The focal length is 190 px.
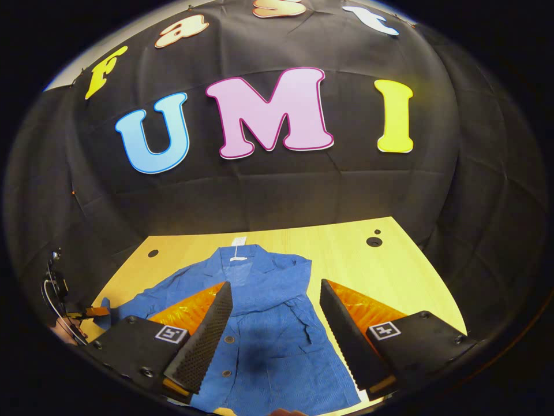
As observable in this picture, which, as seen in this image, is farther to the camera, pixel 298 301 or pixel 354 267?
pixel 354 267

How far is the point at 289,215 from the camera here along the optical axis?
66.1 cm

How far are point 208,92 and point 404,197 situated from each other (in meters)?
0.794

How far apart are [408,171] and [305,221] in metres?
0.451

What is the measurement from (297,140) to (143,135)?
533mm

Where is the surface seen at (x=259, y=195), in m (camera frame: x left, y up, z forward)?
(0.058, 0.048, 0.622)

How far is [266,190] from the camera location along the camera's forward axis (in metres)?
0.609

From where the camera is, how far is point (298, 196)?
615mm

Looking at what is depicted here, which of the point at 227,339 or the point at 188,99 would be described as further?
the point at 188,99

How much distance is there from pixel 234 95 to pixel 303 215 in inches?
20.08

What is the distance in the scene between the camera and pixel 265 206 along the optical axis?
25.45 inches

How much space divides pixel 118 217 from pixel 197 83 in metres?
0.731

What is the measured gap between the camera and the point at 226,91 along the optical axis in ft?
1.374

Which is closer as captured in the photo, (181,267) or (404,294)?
(404,294)

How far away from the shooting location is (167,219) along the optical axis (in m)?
0.690

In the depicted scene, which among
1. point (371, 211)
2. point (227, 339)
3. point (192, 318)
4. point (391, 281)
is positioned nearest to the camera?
point (192, 318)

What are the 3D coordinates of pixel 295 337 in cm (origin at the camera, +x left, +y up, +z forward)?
(-3.9, -27.8, 26.8)

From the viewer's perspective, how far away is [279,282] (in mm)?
426

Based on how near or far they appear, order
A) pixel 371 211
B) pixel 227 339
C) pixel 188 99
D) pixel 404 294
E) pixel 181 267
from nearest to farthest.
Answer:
1. pixel 227 339
2. pixel 404 294
3. pixel 188 99
4. pixel 181 267
5. pixel 371 211

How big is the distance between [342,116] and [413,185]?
0.401 m

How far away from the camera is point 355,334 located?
0.067 m

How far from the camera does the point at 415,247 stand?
0.454 metres

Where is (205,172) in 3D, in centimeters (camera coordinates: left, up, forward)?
(24.2, 13.8, 57.7)
